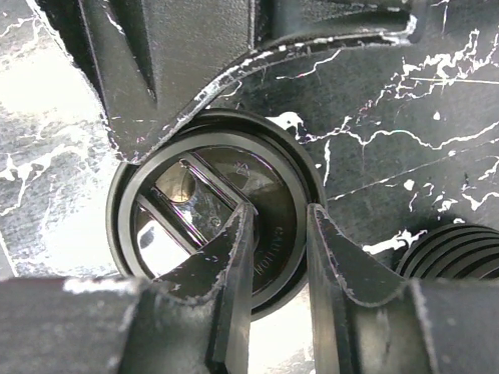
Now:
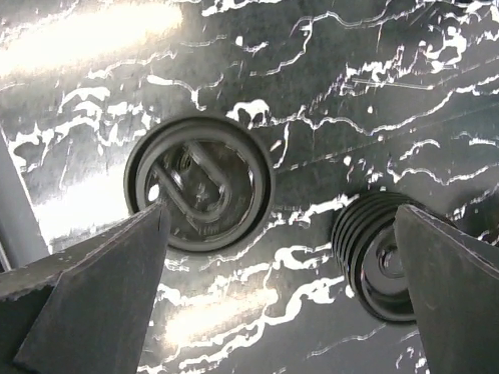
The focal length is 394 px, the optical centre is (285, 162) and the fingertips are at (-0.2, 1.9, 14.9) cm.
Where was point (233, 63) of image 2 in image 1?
[254, 67]
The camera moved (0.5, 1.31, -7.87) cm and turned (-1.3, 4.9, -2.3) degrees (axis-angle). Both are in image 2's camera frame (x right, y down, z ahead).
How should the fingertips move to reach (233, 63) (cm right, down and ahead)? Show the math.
Match in image 1: (254, 67)
Lens distortion: small
With the camera's turn undone = (254, 67) rotated by (1.3, -4.9, 2.3) degrees = (224, 55)
Disparity in x = 224 − 233 = -9 px, too small to triangulate
Estimated depth ≈ 32.2 cm
Right of the camera = (x − centre x) × depth / focal length = (233 − 285) × 32.2 / 394 = -4.2 cm
Down from the camera = (y − centre y) × depth / focal length = (63 − 162) × 32.2 / 394 = -8.1 cm
From the fingertips = (right, down, depth) − fingertips = (-4.2, -8.1, 32.2) − (-0.2, 1.9, 14.9) = (-4.0, -10.0, 17.3) cm
Between the fingers? no
